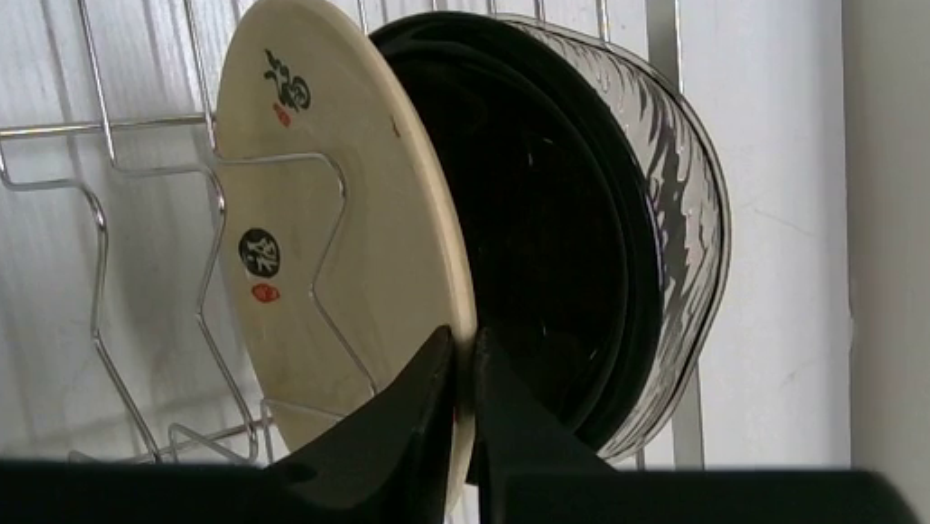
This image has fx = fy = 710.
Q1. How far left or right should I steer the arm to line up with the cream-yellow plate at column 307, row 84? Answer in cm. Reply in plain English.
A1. Compared with the fingertips, the cream-yellow plate at column 307, row 84 sits off to the side by 4.0 cm to the left.

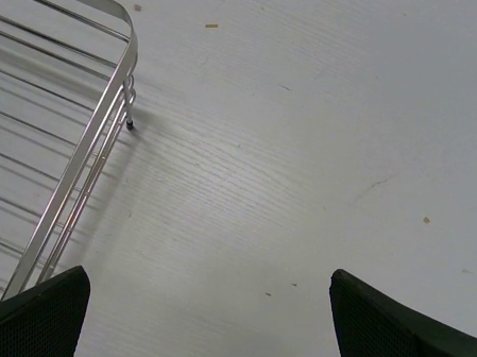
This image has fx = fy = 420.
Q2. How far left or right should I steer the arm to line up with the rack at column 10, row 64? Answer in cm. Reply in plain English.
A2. Compared with the fingertips, the rack at column 10, row 64 sits off to the side by 17.9 cm to the left.

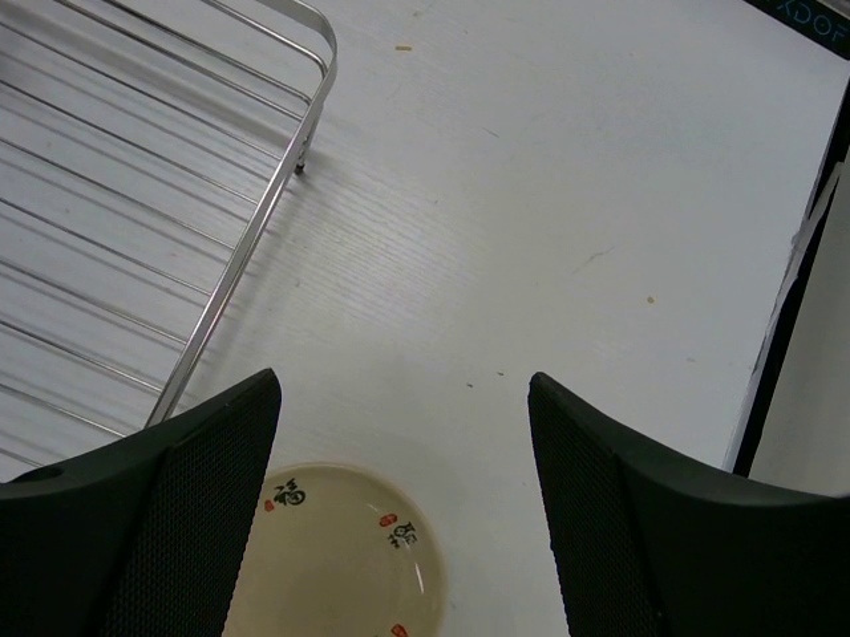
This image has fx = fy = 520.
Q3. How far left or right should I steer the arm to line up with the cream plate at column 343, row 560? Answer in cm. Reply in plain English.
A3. Compared with the fingertips, the cream plate at column 343, row 560 sits off to the side by 4.4 cm to the left.

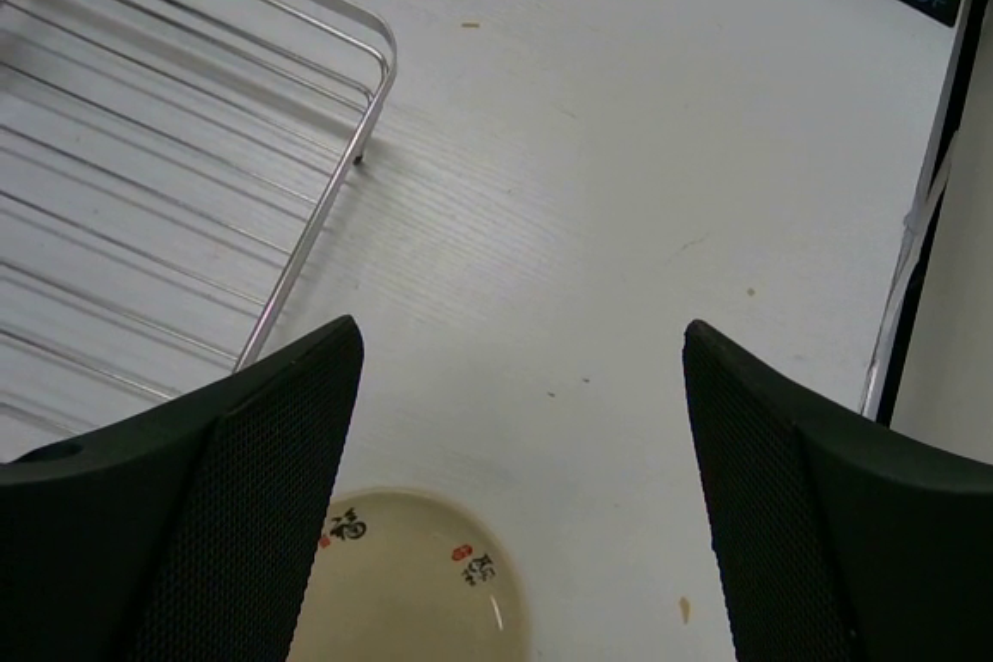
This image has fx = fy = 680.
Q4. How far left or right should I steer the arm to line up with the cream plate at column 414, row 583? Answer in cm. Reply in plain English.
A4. Compared with the fingertips, the cream plate at column 414, row 583 sits off to the side by 6.6 cm to the left.

